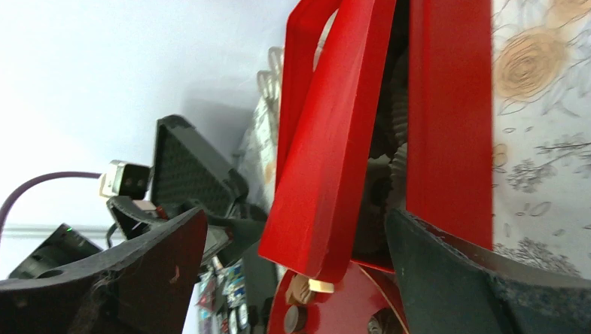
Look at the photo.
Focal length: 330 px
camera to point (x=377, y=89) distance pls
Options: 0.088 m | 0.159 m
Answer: 0.159 m
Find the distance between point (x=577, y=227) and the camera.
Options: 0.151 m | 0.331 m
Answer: 0.151 m
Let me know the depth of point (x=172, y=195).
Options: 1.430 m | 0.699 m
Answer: 0.699 m
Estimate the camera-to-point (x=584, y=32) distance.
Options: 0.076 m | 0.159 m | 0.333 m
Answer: 0.159 m
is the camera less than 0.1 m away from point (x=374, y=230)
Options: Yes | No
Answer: No
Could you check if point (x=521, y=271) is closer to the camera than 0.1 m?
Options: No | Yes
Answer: Yes
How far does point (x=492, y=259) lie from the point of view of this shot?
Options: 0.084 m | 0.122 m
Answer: 0.084 m
